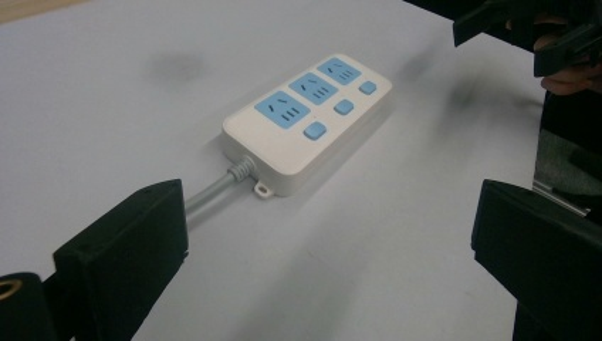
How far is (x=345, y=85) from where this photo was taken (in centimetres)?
28.1

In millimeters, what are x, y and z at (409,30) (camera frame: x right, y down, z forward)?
(155, -201, 440)

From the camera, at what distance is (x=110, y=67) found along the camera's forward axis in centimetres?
28.8

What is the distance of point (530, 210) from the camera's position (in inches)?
2.75

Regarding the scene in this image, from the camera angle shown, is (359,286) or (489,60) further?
(489,60)

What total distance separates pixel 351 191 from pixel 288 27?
247mm

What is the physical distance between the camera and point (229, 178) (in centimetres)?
21.1

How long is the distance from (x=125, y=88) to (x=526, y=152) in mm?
395

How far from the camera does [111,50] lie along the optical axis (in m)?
0.303

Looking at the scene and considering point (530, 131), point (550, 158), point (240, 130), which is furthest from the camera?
point (550, 158)

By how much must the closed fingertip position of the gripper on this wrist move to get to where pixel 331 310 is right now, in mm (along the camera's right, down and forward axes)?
(9, 78, 74)

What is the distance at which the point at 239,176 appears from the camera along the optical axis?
0.700 ft

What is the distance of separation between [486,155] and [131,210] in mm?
321

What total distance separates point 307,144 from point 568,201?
4.492ft

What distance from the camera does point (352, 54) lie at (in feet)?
1.224

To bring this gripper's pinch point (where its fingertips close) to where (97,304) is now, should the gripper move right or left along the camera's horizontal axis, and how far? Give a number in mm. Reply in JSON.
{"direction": "left", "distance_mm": 48}

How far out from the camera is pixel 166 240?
7.8cm

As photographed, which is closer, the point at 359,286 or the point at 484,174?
the point at 359,286

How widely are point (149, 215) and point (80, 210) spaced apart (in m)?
0.169

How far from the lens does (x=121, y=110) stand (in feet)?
0.846

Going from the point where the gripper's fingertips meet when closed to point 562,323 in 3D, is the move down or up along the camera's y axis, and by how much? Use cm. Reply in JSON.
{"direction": "down", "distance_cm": 2.4}

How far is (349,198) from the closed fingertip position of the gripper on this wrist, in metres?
0.132

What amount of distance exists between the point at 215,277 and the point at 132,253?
131 mm

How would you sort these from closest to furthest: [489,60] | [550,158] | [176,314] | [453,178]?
[176,314], [453,178], [489,60], [550,158]

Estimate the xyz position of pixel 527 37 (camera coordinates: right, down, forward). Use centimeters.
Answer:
(23.2, -13.7, 31.4)

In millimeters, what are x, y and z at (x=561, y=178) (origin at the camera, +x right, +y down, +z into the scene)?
(1048, 30, 1230)
